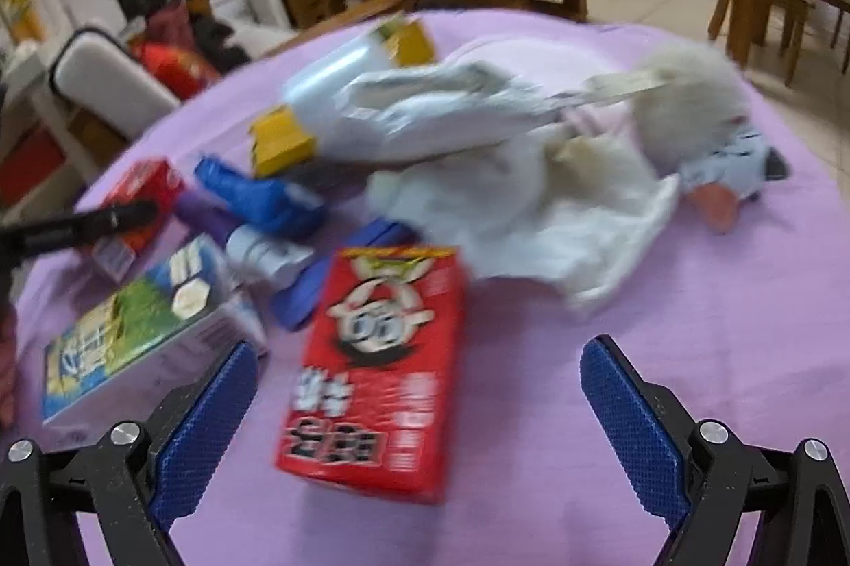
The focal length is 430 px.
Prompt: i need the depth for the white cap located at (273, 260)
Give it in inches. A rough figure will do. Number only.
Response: 7

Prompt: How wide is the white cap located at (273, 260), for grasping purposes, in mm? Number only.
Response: 20

